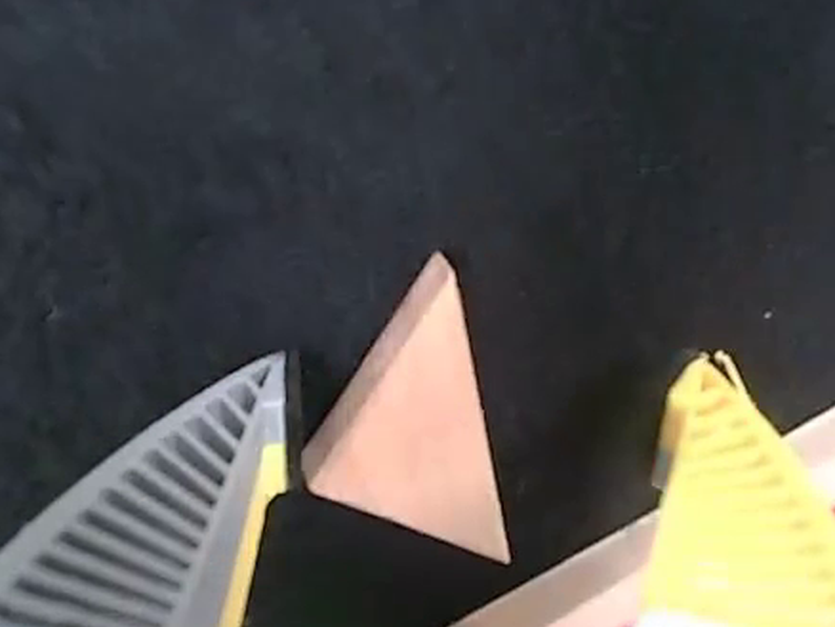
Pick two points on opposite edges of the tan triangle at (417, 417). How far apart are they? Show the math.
Actual size ~ 2.4 cm
Opposite edges: (311, 437), (482, 405)
Size in the image = sqrt((482 - 311)**2 + (437 - 405)**2) = 174 px
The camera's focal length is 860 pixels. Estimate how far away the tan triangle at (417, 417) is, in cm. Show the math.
Depth = focal length * actual size / size in the image = 860 * 2.4 / 174 = 11.9 cm
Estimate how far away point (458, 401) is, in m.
0.121
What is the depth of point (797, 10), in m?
0.114
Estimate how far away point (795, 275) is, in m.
0.128
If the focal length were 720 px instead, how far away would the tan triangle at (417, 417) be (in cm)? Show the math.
Depth = focal length * actual size / size in the image = 720 * 2.4 / 174 = 9.9 cm
